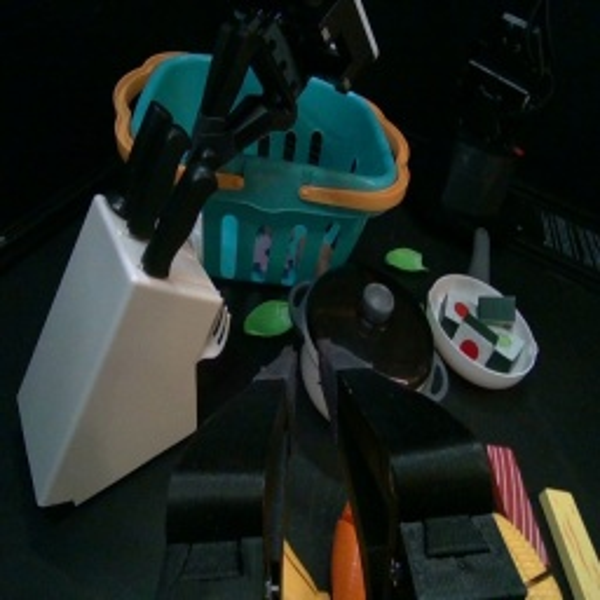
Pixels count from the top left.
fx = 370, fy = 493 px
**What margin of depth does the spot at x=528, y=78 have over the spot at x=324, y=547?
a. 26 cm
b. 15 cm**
a

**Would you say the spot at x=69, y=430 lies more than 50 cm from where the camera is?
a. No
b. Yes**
a

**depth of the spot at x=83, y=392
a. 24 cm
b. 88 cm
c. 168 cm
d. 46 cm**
a

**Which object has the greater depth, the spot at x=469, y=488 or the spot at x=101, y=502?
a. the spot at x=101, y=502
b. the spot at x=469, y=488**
a

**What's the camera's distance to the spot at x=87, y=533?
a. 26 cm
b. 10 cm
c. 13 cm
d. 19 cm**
a

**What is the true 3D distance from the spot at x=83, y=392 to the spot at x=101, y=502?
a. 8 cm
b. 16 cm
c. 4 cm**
a

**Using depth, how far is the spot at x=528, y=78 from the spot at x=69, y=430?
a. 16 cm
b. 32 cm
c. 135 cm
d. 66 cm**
d

